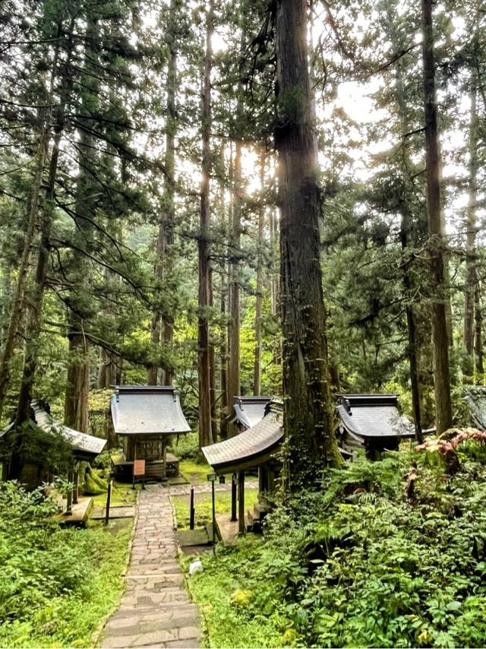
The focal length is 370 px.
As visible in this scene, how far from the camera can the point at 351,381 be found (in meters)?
16.7

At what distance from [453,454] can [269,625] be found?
9.10 ft

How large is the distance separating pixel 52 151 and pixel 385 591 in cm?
1034

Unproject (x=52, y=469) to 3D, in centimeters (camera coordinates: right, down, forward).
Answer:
(-389, 295, 760)

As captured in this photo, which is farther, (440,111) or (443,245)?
(440,111)

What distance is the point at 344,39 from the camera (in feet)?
23.0

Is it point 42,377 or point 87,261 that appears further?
point 87,261

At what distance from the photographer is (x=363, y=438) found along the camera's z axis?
1158cm

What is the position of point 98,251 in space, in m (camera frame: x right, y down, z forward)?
(-4.02, -2.01, 10.33)

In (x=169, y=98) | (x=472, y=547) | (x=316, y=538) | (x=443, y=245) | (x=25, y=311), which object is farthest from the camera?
(x=169, y=98)

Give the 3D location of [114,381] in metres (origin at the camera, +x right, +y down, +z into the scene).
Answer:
(-8.53, 3.75, 24.64)

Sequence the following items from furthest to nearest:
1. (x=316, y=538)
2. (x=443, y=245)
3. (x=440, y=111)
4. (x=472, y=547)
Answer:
(x=440, y=111)
(x=443, y=245)
(x=316, y=538)
(x=472, y=547)

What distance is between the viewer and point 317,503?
4836mm

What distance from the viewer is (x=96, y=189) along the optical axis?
10.3 meters

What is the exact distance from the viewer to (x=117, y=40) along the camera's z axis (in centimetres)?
880

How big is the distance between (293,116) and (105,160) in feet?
21.1

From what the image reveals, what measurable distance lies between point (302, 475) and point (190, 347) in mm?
10010

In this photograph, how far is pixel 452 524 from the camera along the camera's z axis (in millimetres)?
3430

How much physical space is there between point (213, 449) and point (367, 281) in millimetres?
5857

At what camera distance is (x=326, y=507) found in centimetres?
469

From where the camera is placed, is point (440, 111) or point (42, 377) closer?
point (42, 377)

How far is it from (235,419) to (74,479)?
770cm

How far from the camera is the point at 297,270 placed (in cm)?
573
